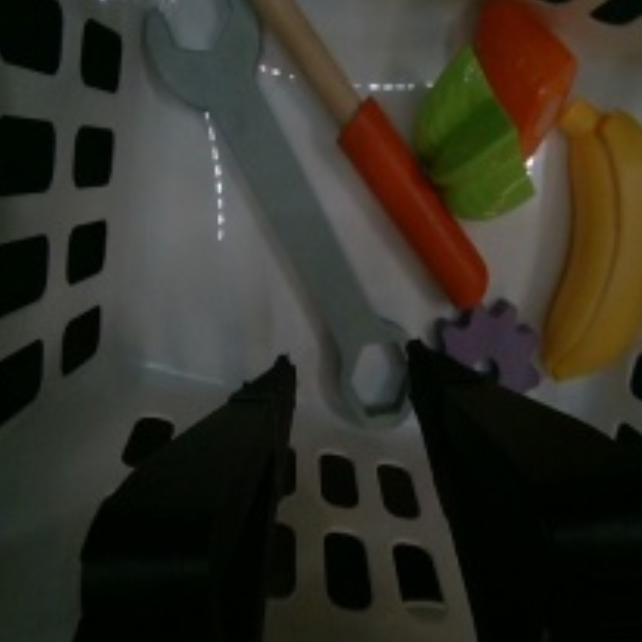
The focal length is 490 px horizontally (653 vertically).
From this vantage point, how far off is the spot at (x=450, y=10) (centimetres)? 20.1
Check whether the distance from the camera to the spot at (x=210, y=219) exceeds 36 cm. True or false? False
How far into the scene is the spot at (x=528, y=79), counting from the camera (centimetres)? 18.8
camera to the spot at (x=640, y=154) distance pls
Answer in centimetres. 20.0
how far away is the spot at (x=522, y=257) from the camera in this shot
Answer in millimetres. 225
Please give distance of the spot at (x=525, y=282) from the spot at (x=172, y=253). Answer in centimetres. 16.2
